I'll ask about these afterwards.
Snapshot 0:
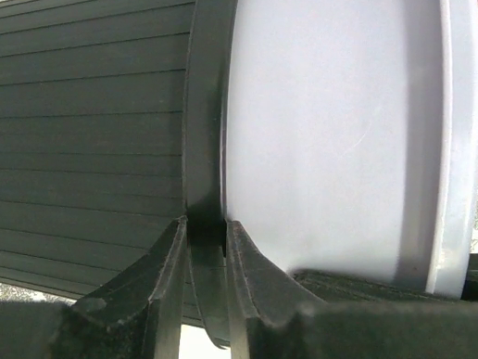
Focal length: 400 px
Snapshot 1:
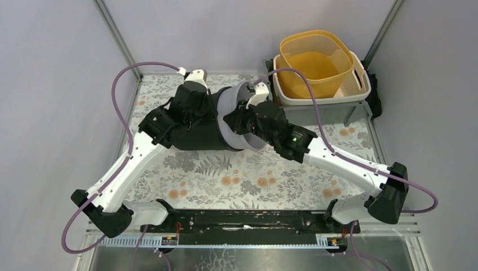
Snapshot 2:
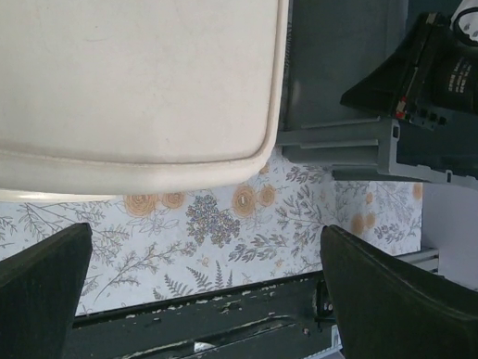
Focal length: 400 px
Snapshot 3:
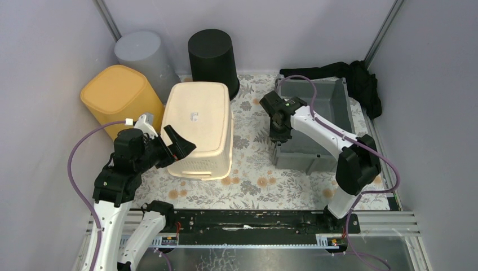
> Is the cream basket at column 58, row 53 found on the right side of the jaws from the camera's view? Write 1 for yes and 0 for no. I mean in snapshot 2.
0
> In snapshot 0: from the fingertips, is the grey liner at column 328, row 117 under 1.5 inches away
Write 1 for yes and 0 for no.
0
